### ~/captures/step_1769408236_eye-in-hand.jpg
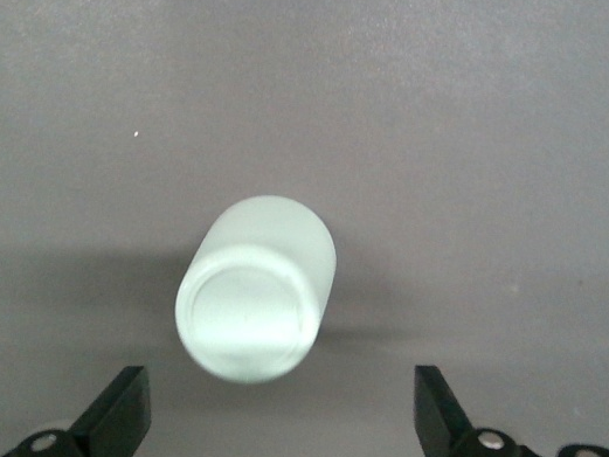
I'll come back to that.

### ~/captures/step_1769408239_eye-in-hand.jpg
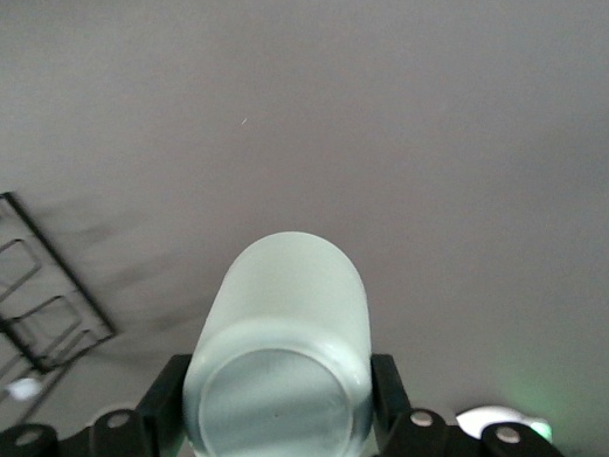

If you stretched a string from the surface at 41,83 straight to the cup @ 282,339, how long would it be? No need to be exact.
Approximately 51 cm.
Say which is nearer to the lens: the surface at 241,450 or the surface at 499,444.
It looks like the surface at 499,444 is nearer.
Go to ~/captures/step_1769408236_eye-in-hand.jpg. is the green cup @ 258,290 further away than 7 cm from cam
yes
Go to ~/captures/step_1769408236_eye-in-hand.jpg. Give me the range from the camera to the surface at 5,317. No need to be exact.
The depth is 26 cm.
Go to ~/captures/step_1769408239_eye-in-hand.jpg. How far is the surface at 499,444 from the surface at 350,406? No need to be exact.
4 cm
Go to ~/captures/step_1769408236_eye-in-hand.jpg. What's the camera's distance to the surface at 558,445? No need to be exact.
Around 27 cm.
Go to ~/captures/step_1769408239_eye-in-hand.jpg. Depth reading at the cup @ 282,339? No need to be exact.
The cup @ 282,339 sits about 13 cm away.
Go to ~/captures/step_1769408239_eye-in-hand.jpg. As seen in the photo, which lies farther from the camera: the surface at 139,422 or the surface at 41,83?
The farther one is the surface at 41,83.
